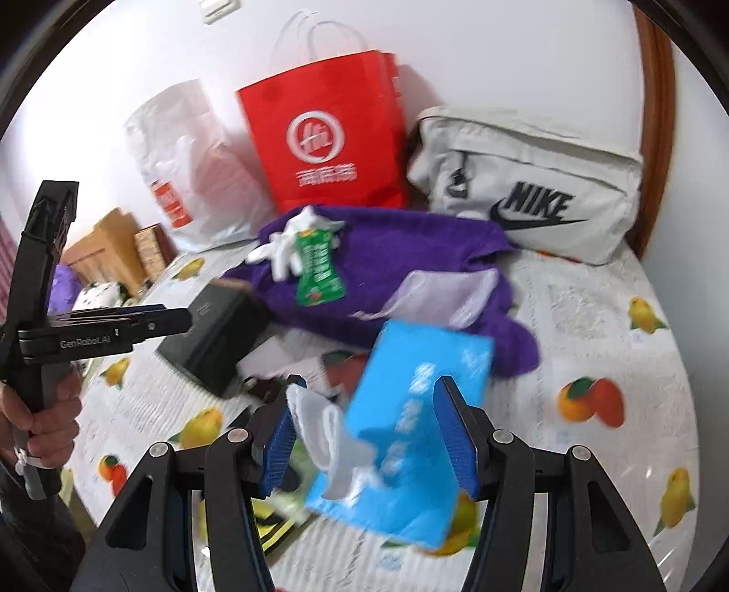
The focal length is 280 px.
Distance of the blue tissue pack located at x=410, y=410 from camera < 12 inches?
Yes
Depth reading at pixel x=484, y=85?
Approx. 12.8 inches
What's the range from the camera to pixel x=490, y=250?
Approx. 12.0 inches
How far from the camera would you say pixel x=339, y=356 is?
Approx. 11.1 inches
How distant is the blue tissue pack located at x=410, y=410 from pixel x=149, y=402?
Approx. 13.2 inches
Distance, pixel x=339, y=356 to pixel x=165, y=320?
Approx. 6.7 inches
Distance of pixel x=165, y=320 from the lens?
Approx. 6.3 inches
